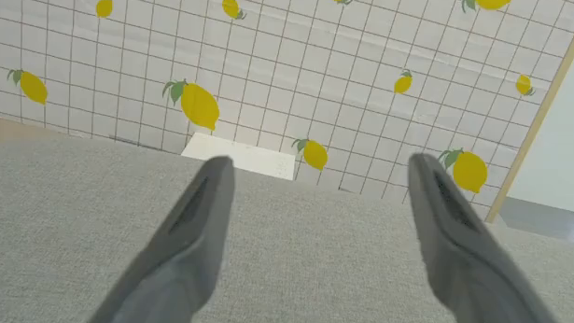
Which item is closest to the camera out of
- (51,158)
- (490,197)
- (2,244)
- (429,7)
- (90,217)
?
(2,244)

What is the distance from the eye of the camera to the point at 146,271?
0.262 feet

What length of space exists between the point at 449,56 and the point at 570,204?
66.3cm

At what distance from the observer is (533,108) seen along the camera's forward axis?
88.9cm

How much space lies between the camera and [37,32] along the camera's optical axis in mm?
874

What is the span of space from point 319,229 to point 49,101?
30.82 inches

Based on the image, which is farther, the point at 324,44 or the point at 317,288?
the point at 324,44

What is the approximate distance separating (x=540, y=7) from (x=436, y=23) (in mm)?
191

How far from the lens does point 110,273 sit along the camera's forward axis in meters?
0.293

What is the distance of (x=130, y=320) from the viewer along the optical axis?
7.2cm

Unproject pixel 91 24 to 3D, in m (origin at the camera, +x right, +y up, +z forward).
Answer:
(-0.373, 0.261, 0.862)

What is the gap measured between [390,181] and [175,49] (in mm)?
519

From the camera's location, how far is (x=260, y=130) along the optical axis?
945mm

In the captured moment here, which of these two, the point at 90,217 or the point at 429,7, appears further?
the point at 429,7

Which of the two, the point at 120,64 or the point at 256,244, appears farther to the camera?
the point at 120,64

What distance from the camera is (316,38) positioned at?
85.2cm

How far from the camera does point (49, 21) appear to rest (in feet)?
2.829

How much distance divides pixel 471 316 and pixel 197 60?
86.5 centimetres

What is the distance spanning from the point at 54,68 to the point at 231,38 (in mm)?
362

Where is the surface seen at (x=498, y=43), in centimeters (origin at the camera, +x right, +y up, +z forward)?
(39.9, 22.5, 83.8)

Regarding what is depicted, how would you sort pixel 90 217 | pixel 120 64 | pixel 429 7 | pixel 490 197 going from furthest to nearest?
pixel 490 197 > pixel 120 64 > pixel 429 7 > pixel 90 217

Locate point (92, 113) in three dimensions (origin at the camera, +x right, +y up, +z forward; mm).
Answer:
(-402, 102, 950)

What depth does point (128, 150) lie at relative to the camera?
44.7cm
